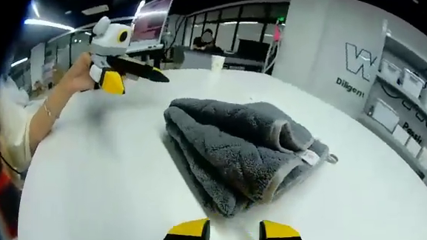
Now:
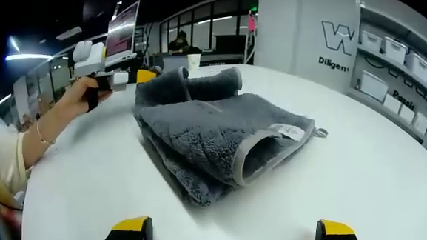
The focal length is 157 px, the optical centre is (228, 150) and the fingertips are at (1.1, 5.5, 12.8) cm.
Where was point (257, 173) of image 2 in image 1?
[279, 194]
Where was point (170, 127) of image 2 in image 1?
[206, 138]
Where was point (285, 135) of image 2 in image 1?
[304, 160]
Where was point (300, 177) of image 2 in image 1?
[309, 199]
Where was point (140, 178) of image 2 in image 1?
[161, 177]
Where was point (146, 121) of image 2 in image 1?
[175, 121]
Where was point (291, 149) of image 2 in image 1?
[307, 173]
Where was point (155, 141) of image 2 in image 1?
[183, 144]
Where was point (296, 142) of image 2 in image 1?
[311, 167]
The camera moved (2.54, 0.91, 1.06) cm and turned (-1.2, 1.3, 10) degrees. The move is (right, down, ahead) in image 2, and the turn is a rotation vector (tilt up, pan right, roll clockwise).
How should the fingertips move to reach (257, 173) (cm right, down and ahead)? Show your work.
Same point in image 1: (279, 194)
Lens distortion: too large to triangulate
Depth: about 13.5 cm
Right of the camera = (x - centre x) * depth / focal length = (257 - 228) * 13.5 / 157 = 2.5 cm
Down from the camera = (y - centre y) * depth / focal length = (173 - 150) * 13.5 / 157 = 2.0 cm
Offset = (right, down, depth) - fingertips = (2.5, 2.0, 13.5) - (1.1, 5.5, 12.8) = (1.4, -3.5, 0.7) cm
Between the fingers? no
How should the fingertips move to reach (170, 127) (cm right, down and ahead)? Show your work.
Same point in image 1: (206, 138)
Lens distortion: too large to triangulate
Depth: about 13.3 cm
Right of the camera: about -5.2 cm
Down from the camera: about -2.0 cm
Offset = (right, down, depth) - fingertips = (-5.2, -2.0, 13.3) - (1.1, 5.5, 12.8) = (-6.3, -7.5, 0.5) cm
Between the fingers? no
